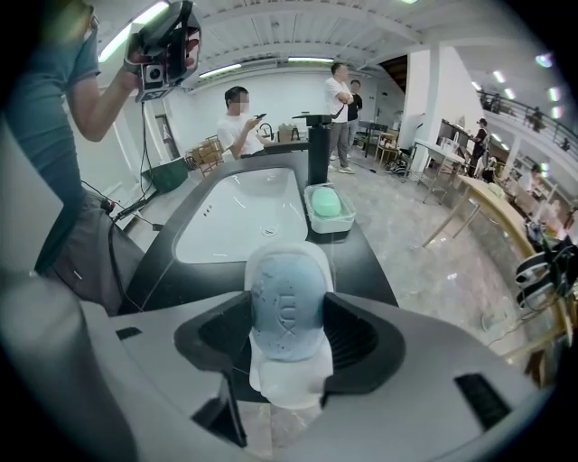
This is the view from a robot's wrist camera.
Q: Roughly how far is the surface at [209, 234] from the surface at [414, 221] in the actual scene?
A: About 1917 mm
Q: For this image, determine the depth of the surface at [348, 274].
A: About 176 mm
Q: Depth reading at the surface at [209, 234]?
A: About 345 mm
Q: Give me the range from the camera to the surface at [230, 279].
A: About 180 mm
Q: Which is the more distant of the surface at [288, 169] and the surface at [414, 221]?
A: The surface at [414, 221]
